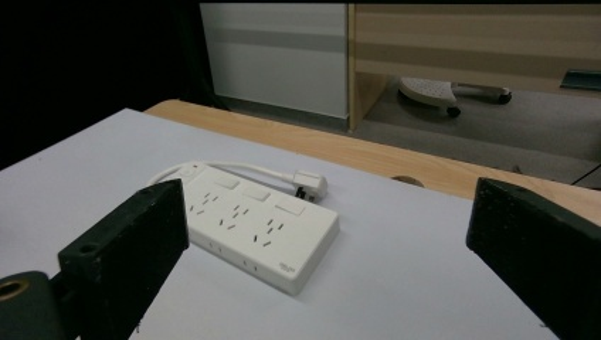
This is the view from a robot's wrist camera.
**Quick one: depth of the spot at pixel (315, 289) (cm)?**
26.9 cm

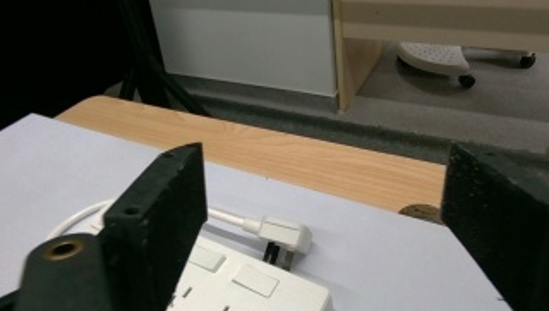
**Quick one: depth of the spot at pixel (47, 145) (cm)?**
48.1 cm

